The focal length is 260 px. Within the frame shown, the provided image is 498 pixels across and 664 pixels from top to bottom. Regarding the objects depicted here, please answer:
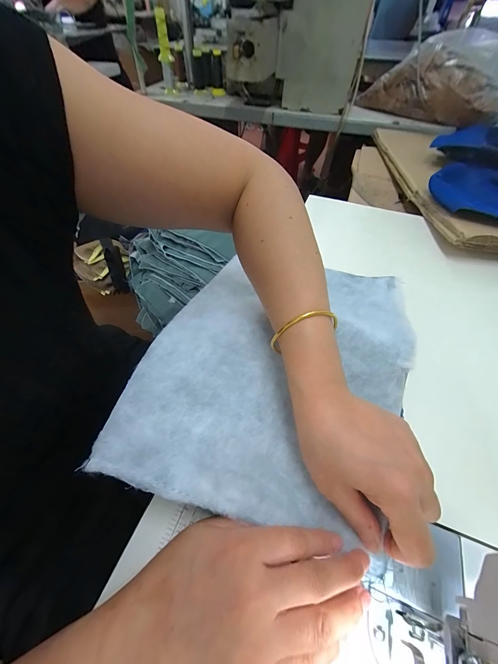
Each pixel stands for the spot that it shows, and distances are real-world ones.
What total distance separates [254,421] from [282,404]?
1.27 inches

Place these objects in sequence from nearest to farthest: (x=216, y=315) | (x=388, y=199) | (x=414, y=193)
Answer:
(x=216, y=315), (x=414, y=193), (x=388, y=199)

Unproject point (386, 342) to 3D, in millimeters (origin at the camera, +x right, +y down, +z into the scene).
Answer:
(135, 10, 251)

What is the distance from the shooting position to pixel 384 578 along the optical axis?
0.611 feet

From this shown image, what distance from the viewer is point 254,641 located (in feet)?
0.46

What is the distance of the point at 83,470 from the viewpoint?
17.6 cm

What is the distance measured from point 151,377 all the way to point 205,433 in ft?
0.23

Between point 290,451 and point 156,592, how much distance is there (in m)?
0.13

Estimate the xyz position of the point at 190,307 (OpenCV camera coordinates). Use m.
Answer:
(-0.067, -0.028, 0.294)

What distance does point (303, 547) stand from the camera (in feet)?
0.56

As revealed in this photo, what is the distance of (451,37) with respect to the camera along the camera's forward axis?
0.72 meters

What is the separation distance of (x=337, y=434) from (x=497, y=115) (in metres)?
1.17

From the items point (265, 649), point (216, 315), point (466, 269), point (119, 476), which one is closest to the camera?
point (265, 649)

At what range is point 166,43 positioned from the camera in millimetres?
846

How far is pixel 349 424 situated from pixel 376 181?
2.254 feet

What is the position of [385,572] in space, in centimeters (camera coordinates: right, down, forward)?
(9.9, 17.5, 18.7)

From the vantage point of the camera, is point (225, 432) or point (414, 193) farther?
point (414, 193)

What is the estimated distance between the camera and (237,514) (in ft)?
0.63

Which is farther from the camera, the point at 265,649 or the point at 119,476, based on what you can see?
the point at 119,476

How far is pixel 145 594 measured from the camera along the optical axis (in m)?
0.15

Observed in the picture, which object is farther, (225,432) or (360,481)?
(225,432)

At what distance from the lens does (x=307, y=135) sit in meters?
1.77

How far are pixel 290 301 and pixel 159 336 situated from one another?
0.446 ft
